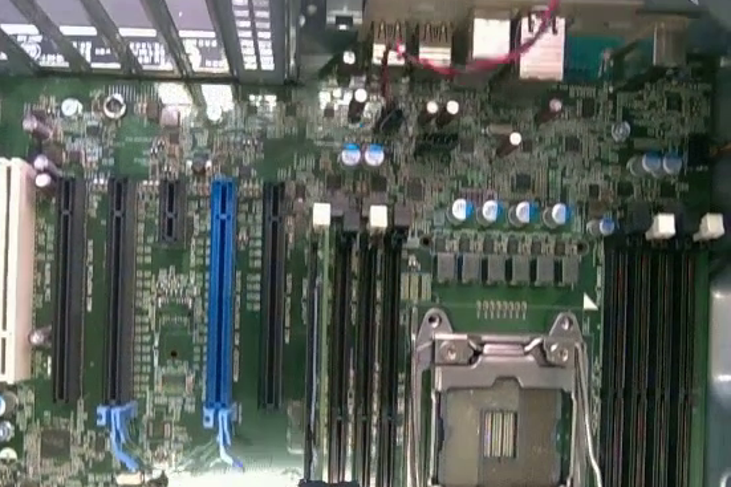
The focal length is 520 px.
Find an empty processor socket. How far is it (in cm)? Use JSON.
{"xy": [495, 435], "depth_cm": 21.9}
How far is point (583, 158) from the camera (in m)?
0.223
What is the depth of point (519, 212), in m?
0.214
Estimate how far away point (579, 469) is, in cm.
22.0
